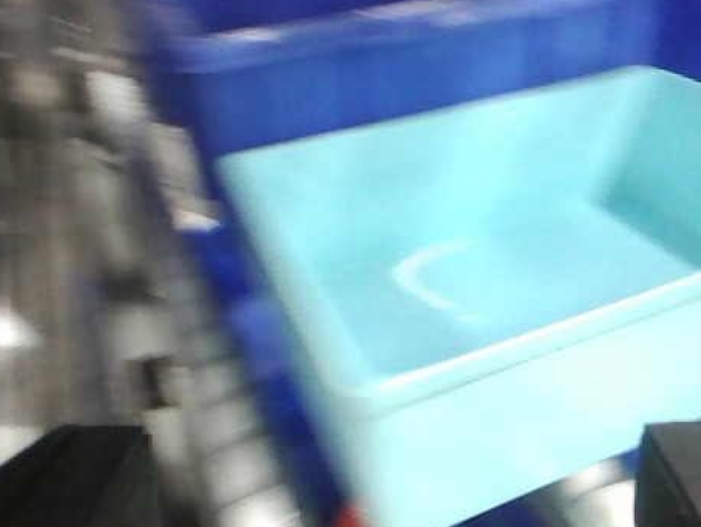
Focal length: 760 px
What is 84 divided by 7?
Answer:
84 divided by 7 is 12.
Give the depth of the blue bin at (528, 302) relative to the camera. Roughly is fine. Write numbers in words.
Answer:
forty-nine centimetres
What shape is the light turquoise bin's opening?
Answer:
Rectangular with rounded corners
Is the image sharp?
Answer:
No, it's quite blurry
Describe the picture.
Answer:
A blurry close view shows an empty light turquoise plastic bin beside darker blue plastic, with indistinct clutter on the left and dark gripper tips at the bottom corners.
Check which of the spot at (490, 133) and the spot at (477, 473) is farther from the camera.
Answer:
the spot at (490, 133)
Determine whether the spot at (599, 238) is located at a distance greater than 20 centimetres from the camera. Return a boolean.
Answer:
true
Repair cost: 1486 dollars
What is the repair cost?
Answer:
The repair cost is 1486 dollars.
